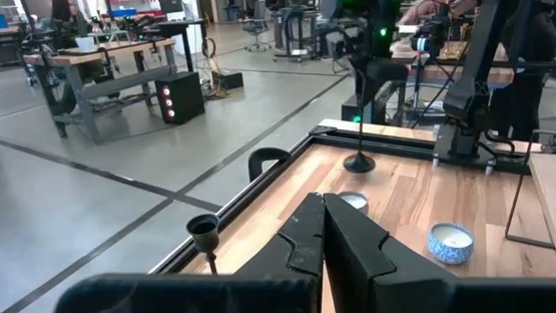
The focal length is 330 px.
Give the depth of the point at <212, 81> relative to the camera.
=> About 15.5 ft.
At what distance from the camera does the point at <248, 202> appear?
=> Around 2.1 ft.
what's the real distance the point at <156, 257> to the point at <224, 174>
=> About 3.2 ft apart.
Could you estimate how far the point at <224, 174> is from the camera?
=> 8.8 ft.
